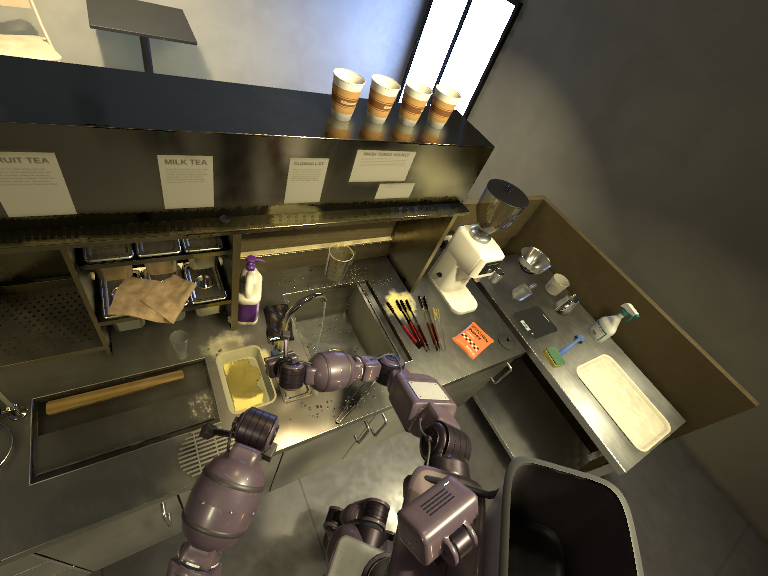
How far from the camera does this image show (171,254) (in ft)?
3.365

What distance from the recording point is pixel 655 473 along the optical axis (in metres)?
2.544

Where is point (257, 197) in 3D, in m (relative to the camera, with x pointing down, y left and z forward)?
(-0.251, 0.350, 1.007)

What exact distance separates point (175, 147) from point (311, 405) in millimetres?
882

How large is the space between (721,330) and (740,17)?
6.367 feet

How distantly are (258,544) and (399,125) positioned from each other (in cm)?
182.0

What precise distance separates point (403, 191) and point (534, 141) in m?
2.749

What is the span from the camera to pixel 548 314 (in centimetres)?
201.3

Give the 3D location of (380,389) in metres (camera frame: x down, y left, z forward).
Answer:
(0.389, 0.013, 1.392)

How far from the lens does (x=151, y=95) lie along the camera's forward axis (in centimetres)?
83.5

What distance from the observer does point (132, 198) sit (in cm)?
85.1

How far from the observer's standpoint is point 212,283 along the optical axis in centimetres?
123.8

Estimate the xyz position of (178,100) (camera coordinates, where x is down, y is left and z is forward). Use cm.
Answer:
(-44.1, 48.4, 85.6)

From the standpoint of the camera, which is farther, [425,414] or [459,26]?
[459,26]

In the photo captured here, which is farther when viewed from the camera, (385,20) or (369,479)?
(385,20)

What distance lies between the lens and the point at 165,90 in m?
0.866

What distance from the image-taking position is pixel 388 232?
5.921 ft

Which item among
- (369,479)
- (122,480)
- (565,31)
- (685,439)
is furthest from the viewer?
(565,31)

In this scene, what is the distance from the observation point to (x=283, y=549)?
1.629m

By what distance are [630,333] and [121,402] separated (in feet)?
7.566

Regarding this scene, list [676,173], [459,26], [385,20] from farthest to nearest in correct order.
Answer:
[385,20] → [459,26] → [676,173]

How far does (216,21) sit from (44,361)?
3.769 metres

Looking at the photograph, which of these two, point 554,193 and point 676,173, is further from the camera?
point 554,193
